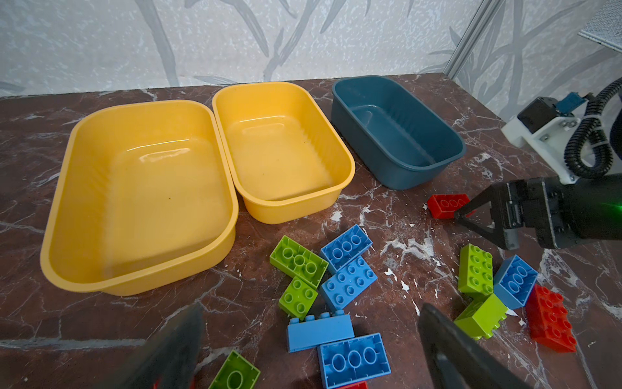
(1) To shrink the gap between the red lego at (547,313) and the green brick at (292,258), which way in the picture should the red lego at (547,313) be slid, right or left?
Solution: left
(2) Cutting the photo along a vertical line between the red lego at (547,313) and the green brick at (292,258), which half, left or right, would the green brick at (292,258) end up in?
Solution: left
(3) If y increases upward from the bottom of the image, is the y of the blue brick at (312,333) minus the y of the green brick at (292,258) negative or positive?
Solution: negative
